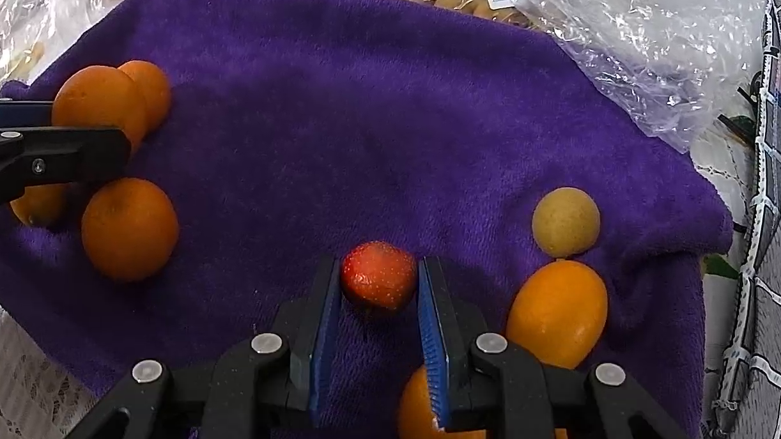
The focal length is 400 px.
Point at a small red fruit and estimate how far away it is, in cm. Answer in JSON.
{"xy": [379, 275], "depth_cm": 11.0}
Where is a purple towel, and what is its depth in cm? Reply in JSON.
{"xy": [330, 122], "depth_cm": 18.3}
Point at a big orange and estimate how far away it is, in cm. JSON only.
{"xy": [560, 309], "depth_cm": 10.3}
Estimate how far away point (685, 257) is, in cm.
10.7
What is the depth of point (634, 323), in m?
0.114
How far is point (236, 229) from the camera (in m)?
0.147
